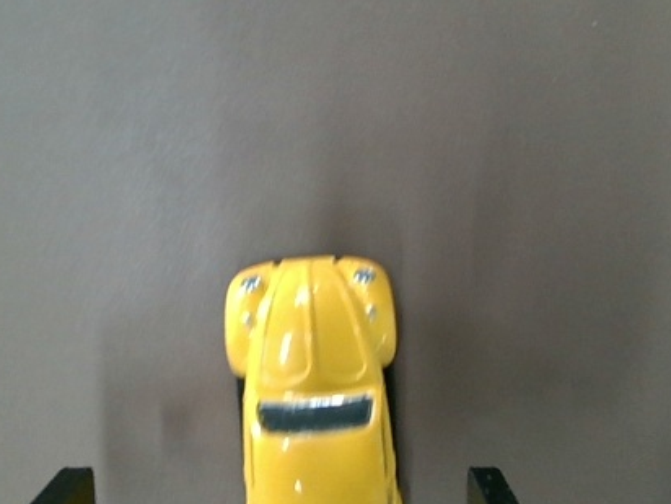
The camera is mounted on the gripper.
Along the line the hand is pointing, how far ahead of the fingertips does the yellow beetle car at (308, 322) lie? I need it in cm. 0.5
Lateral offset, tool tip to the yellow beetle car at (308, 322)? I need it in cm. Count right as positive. +0.7
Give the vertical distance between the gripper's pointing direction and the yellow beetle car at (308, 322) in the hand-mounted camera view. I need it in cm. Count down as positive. -4.0
